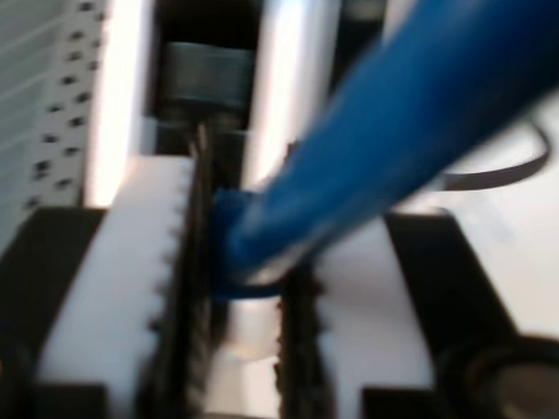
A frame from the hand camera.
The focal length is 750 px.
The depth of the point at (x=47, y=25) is 10 feet.
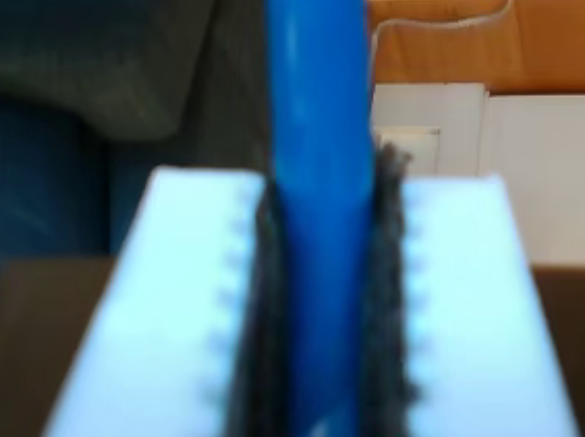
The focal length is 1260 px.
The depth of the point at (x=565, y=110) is 6 feet.
